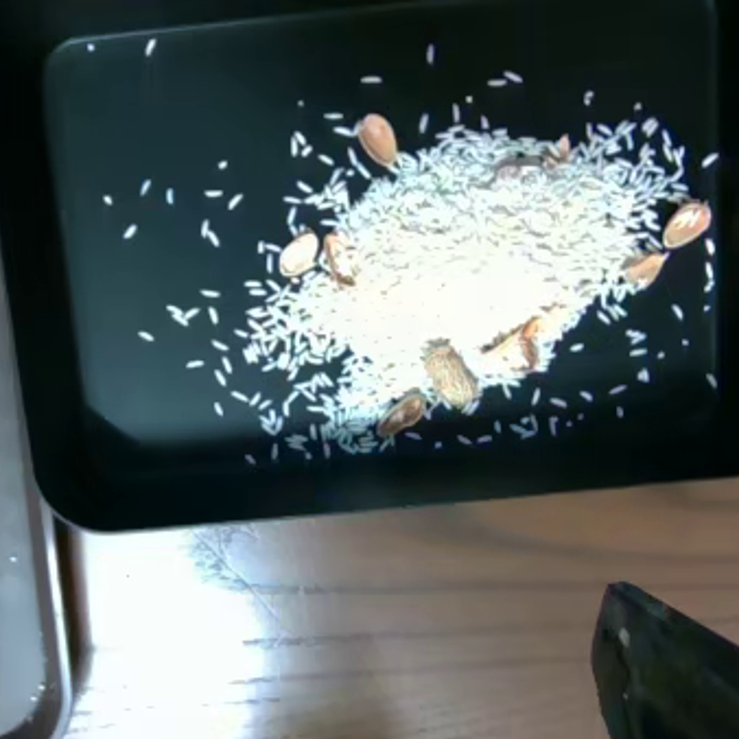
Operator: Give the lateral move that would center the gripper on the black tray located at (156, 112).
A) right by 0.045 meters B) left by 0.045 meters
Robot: B
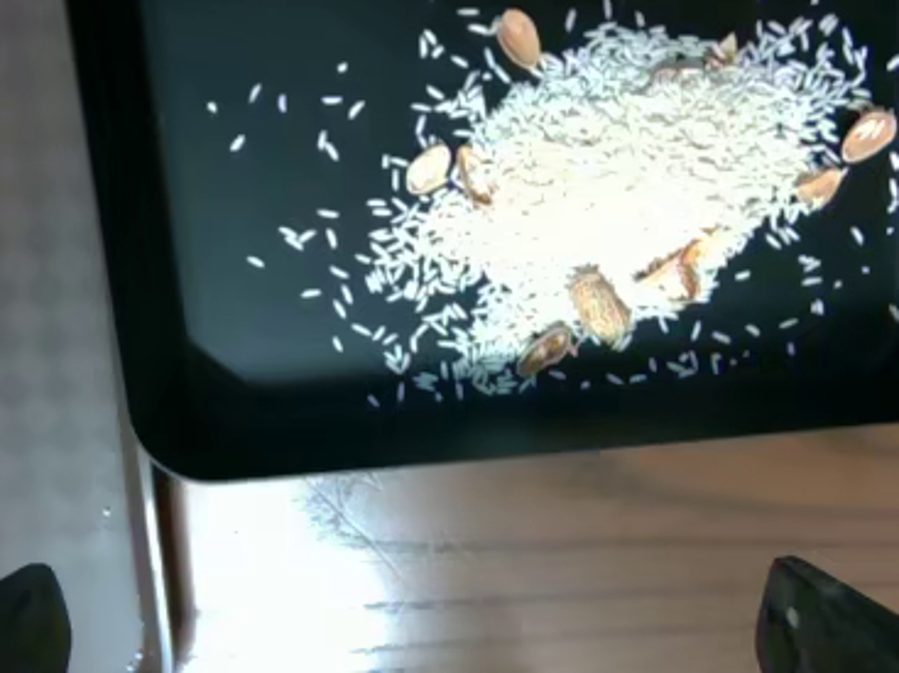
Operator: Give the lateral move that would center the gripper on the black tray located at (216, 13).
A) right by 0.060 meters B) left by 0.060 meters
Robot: B
